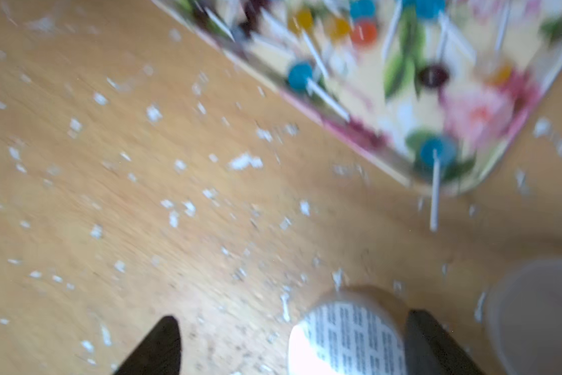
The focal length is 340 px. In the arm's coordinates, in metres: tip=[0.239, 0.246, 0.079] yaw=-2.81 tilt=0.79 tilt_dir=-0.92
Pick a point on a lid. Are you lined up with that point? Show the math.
Lid: at (351, 368)
Spot straight below the gripper: (331, 297)
Offset right in the picture ~ 0.008 m
Offset up in the picture ~ -0.026 m
Picture right, in the arm's axes = (cos(yaw), sin(yaw)) = (cos(-2.81), sin(-2.81)) = (-0.946, -0.326)
Picture up, in the arm's axes = (-sin(yaw), cos(yaw)) = (0.326, -0.946)
Move = offset right * picture right + offset up * picture up = 0.008 * (-0.946, -0.326) + (-0.026) * (0.326, -0.946) = (-0.016, 0.022) m
Target = tip + move = (0.239, 0.246) + (-0.016, 0.022) = (0.223, 0.268) m
Distance to move = sqrt((-0.016)**2 + 0.022**2) = 0.027 m
Lined up (within 0.02 m)? 0.027 >= 0.02, so no
